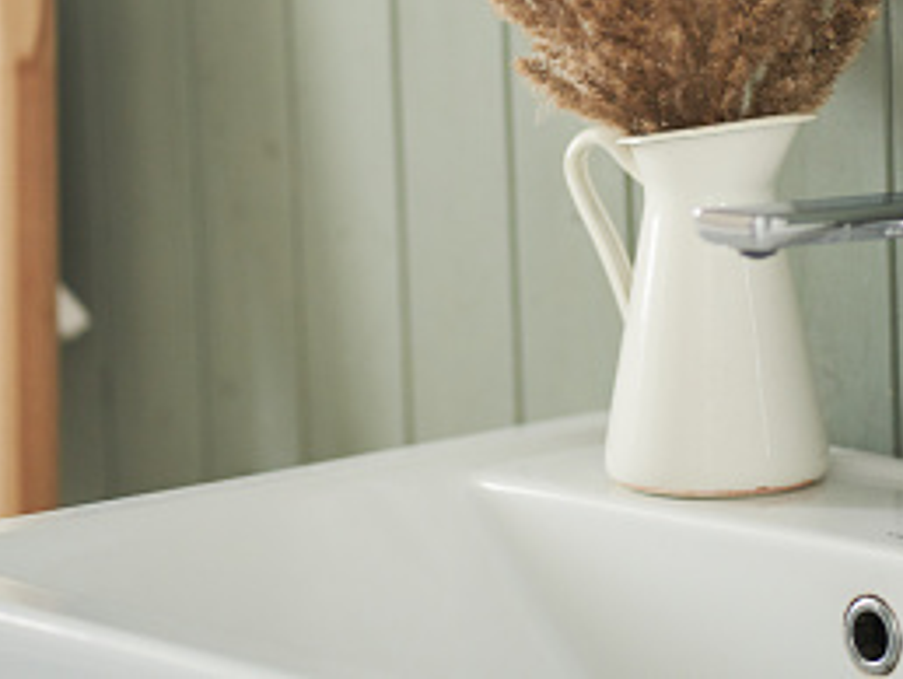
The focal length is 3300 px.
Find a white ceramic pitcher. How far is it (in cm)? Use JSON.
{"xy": [701, 320], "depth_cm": 148.6}
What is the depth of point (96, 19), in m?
1.967
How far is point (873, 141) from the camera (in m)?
1.571
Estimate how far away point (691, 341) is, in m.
1.486
